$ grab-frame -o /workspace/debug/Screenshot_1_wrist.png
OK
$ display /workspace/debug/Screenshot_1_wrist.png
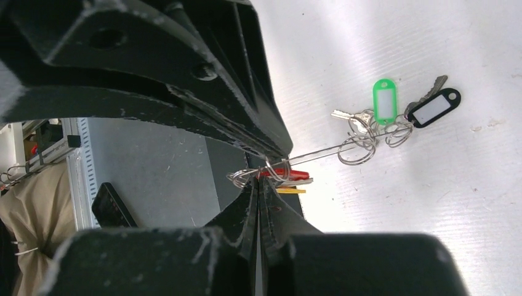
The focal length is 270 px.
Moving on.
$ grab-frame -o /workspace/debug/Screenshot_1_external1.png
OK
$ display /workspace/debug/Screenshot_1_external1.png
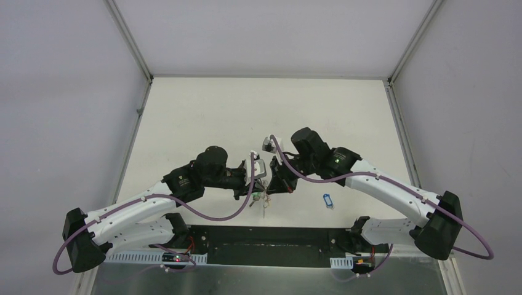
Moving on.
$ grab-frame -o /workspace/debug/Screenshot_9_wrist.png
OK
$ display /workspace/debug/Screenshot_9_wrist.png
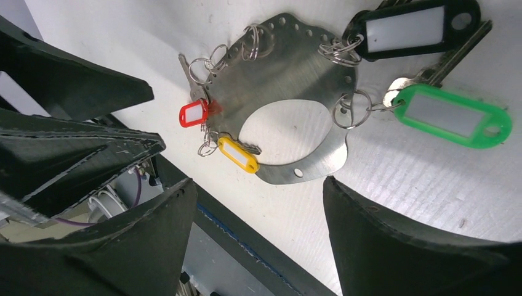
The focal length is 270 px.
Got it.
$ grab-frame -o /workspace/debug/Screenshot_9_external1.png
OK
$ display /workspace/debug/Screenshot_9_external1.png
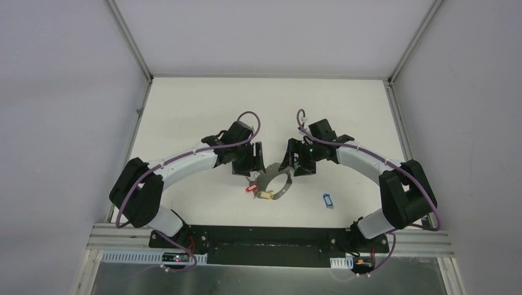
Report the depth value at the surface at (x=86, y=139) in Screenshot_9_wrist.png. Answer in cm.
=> Around 14.6 centimeters.
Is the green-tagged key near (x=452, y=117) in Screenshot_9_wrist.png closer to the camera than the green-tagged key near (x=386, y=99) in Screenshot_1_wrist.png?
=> Yes.
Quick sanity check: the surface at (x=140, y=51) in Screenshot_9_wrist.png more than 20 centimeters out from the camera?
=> Yes.
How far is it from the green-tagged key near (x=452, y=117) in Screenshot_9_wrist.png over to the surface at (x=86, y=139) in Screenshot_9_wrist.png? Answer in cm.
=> Around 18.8 centimeters.
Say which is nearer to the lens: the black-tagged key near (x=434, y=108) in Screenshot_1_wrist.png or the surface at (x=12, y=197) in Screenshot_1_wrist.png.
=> The black-tagged key near (x=434, y=108) in Screenshot_1_wrist.png.
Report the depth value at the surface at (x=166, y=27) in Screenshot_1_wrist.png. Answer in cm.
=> Around 6.5 centimeters.
